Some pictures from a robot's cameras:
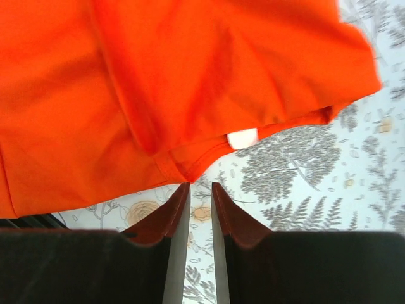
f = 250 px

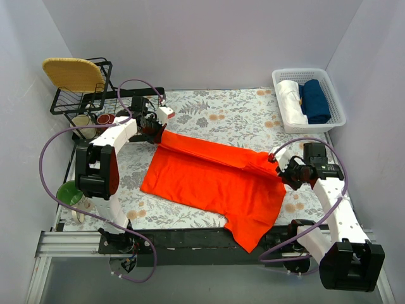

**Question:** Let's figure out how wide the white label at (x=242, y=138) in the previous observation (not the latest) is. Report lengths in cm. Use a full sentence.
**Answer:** In reality, the white label at (x=242, y=138) in the previous observation (not the latest) is 1.5 cm wide.

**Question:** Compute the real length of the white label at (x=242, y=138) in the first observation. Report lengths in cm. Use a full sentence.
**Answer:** The estimated length of the white label at (x=242, y=138) in the first observation is 2.6 cm.

